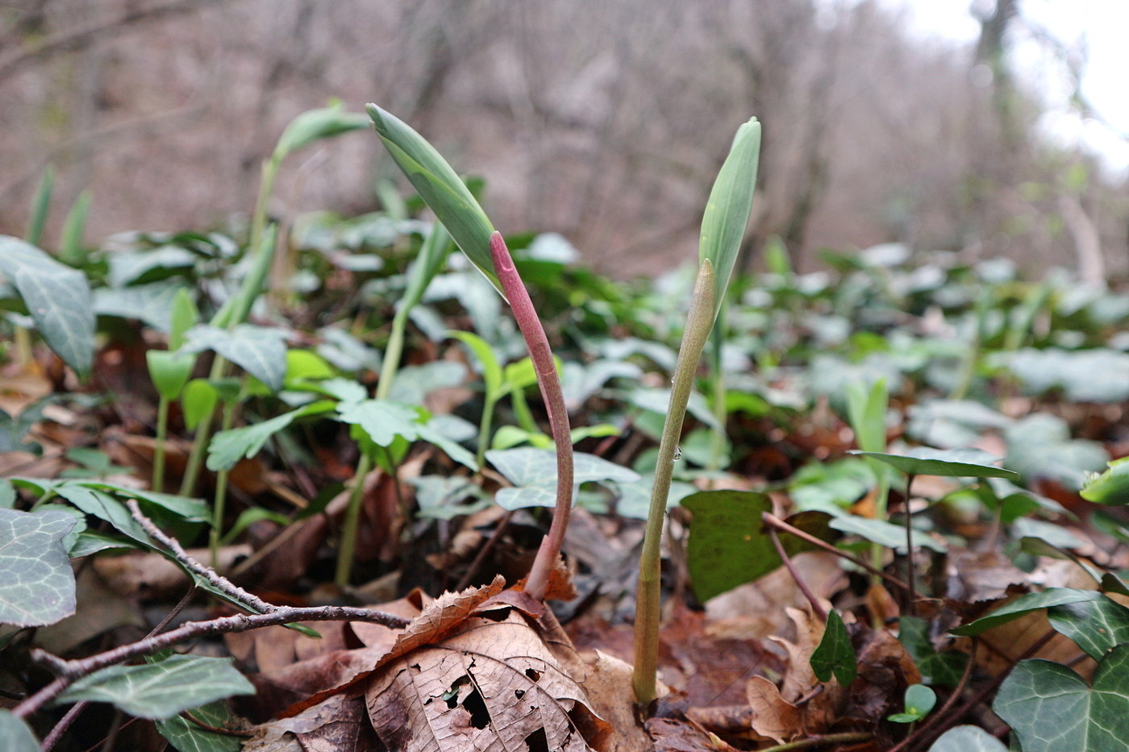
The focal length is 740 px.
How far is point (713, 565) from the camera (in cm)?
22.5
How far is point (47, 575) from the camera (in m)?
0.150
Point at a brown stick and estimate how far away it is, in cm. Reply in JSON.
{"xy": [829, 548], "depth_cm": 21.1}
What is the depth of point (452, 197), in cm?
16.0
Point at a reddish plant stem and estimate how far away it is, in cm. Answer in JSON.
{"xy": [551, 408], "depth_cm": 17.2}
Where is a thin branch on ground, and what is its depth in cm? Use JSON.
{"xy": [189, 633], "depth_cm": 14.8}
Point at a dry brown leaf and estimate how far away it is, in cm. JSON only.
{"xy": [417, 633], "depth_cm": 17.4}
